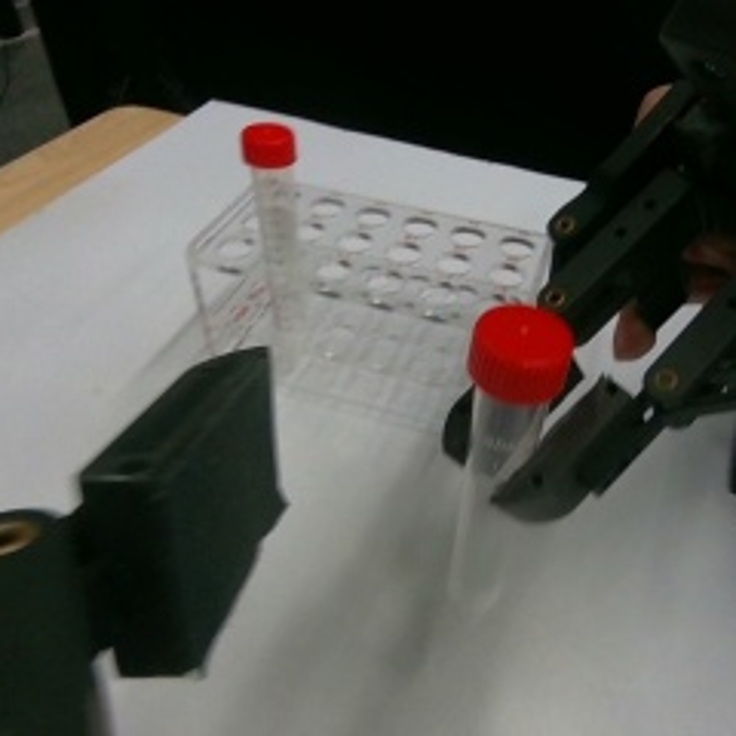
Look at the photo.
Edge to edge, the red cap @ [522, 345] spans 0.8 inches.
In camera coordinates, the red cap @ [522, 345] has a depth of 5.4 inches.
